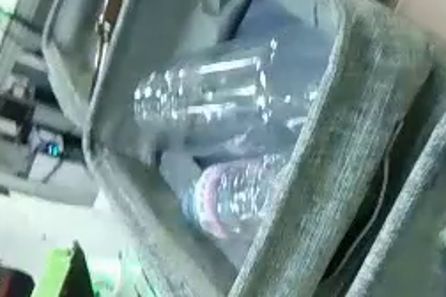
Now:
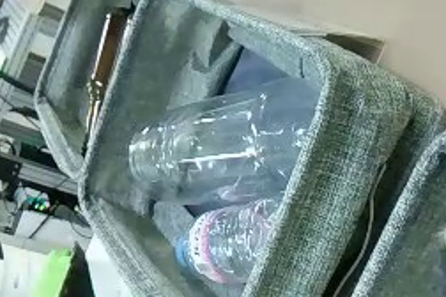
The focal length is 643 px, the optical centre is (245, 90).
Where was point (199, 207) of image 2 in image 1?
[206, 159]
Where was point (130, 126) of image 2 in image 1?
[135, 73]
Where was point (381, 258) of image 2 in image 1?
[394, 228]
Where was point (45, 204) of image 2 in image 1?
[58, 148]
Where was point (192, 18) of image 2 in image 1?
out of view
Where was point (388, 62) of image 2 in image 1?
[408, 9]
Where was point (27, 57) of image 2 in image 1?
out of view
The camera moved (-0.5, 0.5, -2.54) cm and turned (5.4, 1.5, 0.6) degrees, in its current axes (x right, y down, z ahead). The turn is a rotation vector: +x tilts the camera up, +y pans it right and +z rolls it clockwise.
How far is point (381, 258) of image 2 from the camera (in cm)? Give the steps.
Match in image 1: (394, 228)
Lens distortion: too large to triangulate
Depth by eye ≈ 27.9 cm
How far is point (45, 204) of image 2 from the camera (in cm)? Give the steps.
Match in image 1: (58, 148)
Lens distortion: too large to triangulate
Depth by eye ≈ 248.0 cm
